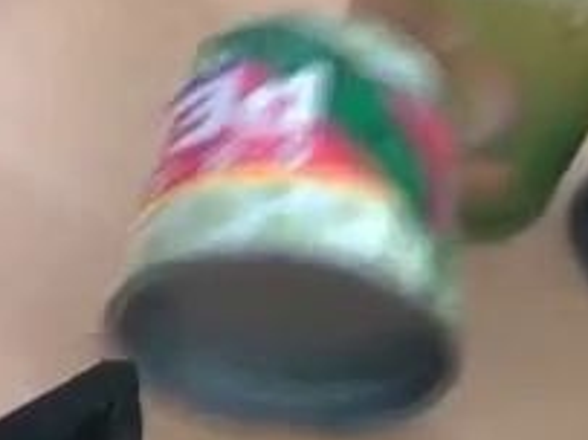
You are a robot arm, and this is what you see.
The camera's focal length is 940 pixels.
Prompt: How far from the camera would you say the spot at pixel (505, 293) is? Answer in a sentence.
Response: Looking through the camera, the spot at pixel (505, 293) is about 8.8 in away.

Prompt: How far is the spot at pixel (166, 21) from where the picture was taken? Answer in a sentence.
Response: Measured from the camera, the spot at pixel (166, 21) is 10.3 in away.

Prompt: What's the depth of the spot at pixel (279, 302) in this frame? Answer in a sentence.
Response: From the viewpoint of this photo, the spot at pixel (279, 302) is 6.7 in away.

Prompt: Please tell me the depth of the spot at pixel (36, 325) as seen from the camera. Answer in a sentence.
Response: The camera is separated from the spot at pixel (36, 325) by 7.9 in.

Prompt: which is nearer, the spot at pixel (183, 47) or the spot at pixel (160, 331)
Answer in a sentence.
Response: Between the spot at pixel (183, 47) and the spot at pixel (160, 331), the one closer to the camera is the spot at pixel (160, 331).

